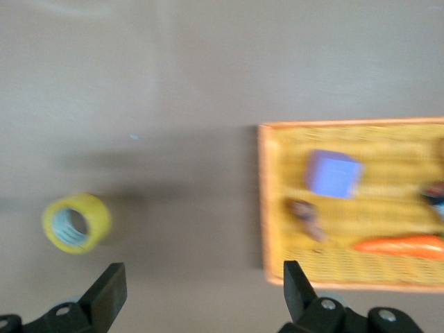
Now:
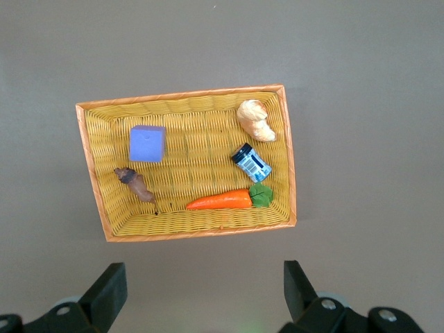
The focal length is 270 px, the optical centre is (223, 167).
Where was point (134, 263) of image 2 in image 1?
[275, 300]
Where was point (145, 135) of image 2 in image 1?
[337, 165]
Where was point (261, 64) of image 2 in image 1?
out of view
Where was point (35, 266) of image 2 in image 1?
[165, 289]
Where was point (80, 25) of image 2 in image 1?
[259, 26]
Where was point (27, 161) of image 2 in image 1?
[174, 176]
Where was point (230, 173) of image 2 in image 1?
[415, 213]
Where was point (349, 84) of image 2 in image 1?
out of view
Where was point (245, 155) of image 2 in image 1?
out of view
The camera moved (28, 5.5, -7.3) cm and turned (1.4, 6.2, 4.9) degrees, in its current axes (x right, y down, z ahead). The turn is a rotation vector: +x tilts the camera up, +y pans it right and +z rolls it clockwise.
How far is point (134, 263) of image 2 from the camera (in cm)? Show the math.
Same point in image 1: (275, 300)
Lens distortion: small
Without the rotation = (275, 300) rotated by (-1.4, -6.2, -4.9) degrees = (257, 302)
Disparity in x = 257 − 134 = 123 px
Pixels from centre = 257 − 223 = 34 px
Depth = (focal length × move right − pixels from centre × move ahead) / disparity = (270 × 28 − 34 × (-7.3)) / 123 = (7560 − (-248.2)) / 123 = 7808.2 / 123 = 63.5 cm
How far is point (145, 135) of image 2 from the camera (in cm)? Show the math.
Same point in image 1: (337, 165)
Lens distortion: small
Without the rotation = (337, 165) rotated by (-1.4, -6.2, -4.9) degrees = (304, 163)
Disparity in x = 304 − 145 = 159 px
Pixels from centre = 304 − 223 = 81 px
Depth = (focal length × move right − pixels from centre × move ahead) / disparity = (270 × 28 − 81 × (-7.3)) / 159 = (7560 − (-591.3)) / 159 = 8151.3 / 159 = 51.3 cm
